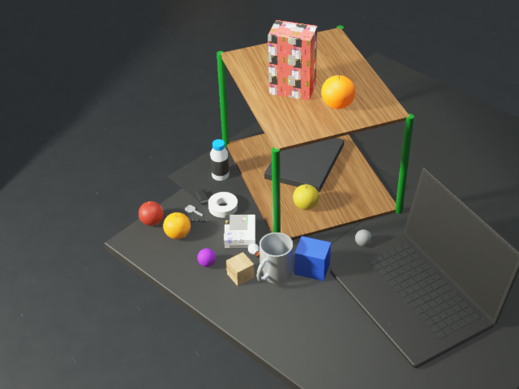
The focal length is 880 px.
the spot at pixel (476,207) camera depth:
2.2m
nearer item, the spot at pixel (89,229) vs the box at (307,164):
the box at (307,164)
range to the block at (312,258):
2.0m
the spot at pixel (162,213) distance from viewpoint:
2.1m
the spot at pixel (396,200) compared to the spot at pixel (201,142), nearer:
the spot at pixel (396,200)
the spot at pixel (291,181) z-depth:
2.2m
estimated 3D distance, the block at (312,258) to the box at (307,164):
0.4m
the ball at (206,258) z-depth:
2.0m
